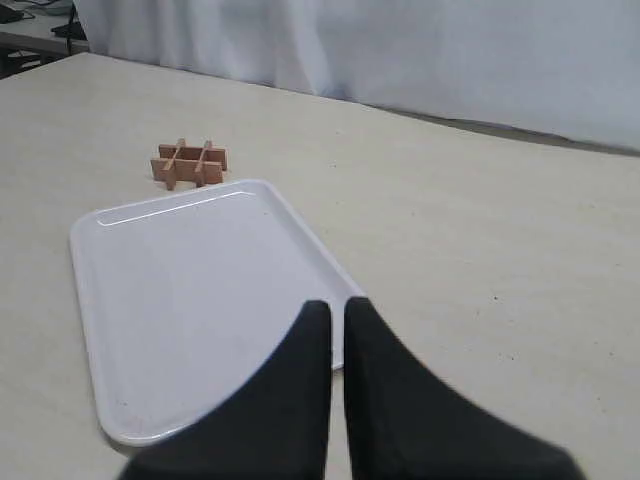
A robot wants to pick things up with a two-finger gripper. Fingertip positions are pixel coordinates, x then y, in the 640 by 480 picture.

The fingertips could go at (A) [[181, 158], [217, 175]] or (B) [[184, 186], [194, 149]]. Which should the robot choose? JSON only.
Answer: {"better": "B", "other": "too_narrow"}

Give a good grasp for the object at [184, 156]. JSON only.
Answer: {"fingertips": [[148, 171], [231, 164]]}

